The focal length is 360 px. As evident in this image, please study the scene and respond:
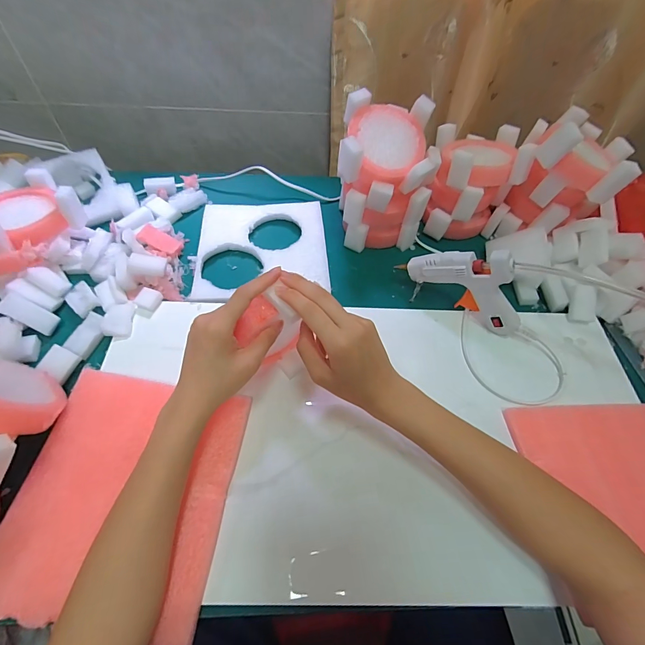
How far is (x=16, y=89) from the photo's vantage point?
2.050 feet

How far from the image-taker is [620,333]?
44.6 centimetres

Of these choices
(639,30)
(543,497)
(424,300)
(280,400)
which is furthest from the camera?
(639,30)

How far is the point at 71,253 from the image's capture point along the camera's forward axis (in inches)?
18.24

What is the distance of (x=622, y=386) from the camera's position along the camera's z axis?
409mm

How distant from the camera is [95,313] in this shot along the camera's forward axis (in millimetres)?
423

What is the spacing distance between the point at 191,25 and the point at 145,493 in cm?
66.0

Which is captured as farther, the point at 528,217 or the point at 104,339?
the point at 528,217

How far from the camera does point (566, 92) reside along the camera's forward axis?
62.4 centimetres

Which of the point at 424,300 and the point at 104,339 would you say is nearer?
the point at 104,339

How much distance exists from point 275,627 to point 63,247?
0.533 meters

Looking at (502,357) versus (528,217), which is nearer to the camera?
(502,357)

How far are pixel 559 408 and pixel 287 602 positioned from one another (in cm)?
31.7

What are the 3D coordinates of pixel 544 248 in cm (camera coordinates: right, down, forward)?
(29.1, -9.7, 47.2)

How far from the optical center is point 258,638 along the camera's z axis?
16.34 inches

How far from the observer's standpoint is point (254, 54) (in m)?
0.593

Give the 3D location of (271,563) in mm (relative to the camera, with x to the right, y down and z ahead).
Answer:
(-43, 204, 304)

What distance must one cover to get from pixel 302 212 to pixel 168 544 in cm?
43.3

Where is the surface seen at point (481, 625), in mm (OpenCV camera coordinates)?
(184, 350, 416)

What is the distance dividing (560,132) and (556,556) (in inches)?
16.73

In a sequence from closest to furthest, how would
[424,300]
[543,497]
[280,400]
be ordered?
[543,497] → [280,400] → [424,300]

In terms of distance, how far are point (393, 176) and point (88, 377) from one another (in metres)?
0.400

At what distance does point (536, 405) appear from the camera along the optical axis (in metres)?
0.382
